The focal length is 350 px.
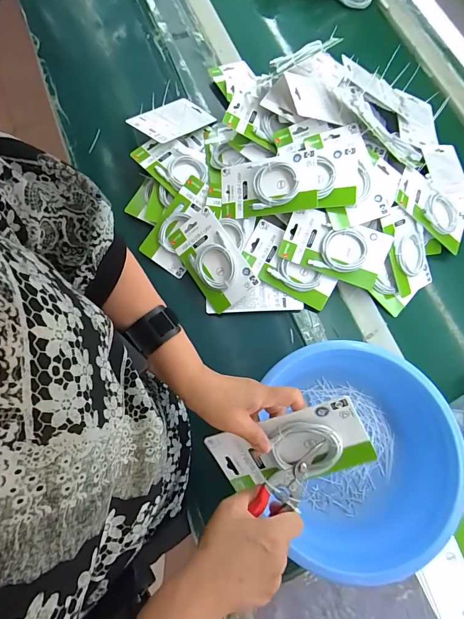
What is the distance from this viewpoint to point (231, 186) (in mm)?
662

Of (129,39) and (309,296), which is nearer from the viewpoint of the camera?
(309,296)

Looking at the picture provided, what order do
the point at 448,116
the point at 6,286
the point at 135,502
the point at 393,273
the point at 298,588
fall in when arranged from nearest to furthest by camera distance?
the point at 6,286, the point at 135,502, the point at 298,588, the point at 393,273, the point at 448,116

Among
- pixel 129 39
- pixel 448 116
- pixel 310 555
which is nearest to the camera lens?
pixel 310 555

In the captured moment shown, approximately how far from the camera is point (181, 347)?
1.204 ft

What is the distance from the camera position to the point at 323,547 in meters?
0.47

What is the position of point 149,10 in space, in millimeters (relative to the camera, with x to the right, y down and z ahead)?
(-214, -776, 895)

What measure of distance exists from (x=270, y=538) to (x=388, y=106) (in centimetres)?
82.4

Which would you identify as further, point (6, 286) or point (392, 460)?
point (392, 460)

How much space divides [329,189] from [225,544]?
537 millimetres

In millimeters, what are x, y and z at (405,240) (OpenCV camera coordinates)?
(329, -131, 651)

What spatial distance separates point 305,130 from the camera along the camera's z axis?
644 millimetres

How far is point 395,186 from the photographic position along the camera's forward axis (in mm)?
645

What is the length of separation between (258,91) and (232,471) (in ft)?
2.34

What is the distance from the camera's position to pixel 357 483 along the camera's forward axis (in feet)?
1.86

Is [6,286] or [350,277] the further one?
[350,277]

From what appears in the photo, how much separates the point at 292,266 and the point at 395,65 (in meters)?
0.69

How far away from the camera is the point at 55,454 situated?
18.9 centimetres

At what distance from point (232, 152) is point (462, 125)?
1.848 feet

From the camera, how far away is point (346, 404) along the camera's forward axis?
372 mm

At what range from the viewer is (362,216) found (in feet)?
2.00

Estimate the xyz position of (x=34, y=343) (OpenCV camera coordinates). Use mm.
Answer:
(-108, 18, 189)

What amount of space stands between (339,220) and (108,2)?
2.995 ft
